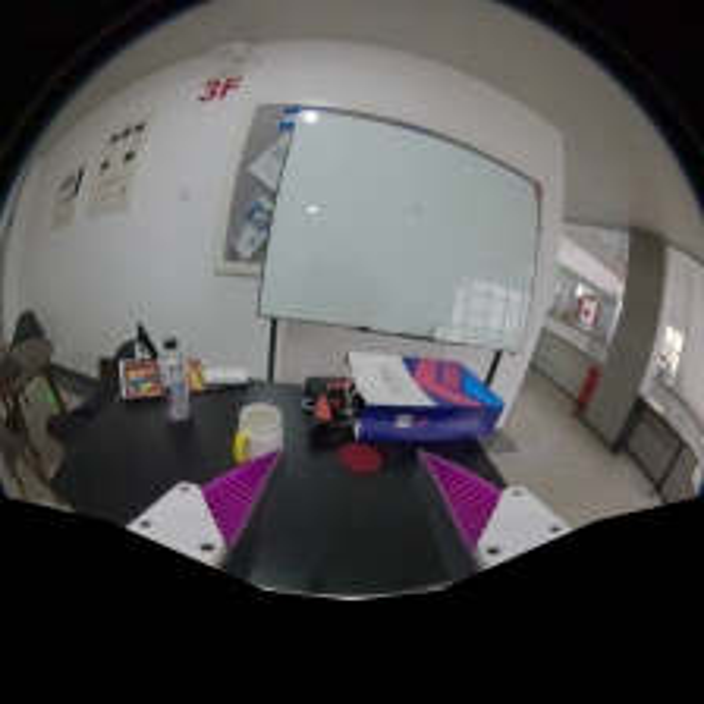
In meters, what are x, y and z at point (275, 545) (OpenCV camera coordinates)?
(-0.116, 0.292, 0.323)

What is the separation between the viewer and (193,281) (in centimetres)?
132.6

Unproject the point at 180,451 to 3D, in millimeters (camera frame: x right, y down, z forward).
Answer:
(-344, 200, 443)

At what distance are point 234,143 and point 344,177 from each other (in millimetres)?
766

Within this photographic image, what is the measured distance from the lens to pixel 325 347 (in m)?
1.532

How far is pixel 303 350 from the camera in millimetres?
1527

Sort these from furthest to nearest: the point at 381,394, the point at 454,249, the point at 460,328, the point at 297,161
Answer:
1. the point at 460,328
2. the point at 454,249
3. the point at 297,161
4. the point at 381,394

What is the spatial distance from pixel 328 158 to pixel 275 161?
45.5 cm

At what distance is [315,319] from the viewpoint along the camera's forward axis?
3.372ft

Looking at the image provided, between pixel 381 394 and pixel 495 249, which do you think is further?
pixel 495 249

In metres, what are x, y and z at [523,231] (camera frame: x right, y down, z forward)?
(0.808, -0.568, 1.021)

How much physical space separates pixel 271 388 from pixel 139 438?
1.317 feet

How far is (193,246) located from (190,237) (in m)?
0.061

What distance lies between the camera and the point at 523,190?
970mm

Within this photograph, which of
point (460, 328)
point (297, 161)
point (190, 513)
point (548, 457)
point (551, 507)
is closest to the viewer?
point (190, 513)

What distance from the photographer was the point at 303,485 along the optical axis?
455 mm

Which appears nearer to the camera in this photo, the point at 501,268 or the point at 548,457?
the point at 501,268

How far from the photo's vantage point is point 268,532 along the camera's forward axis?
342mm

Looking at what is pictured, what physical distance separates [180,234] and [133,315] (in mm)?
634

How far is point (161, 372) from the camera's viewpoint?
0.468 m

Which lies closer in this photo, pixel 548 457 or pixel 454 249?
pixel 454 249

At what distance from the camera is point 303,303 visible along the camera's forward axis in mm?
1007

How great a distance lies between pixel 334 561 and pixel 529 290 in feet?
4.346
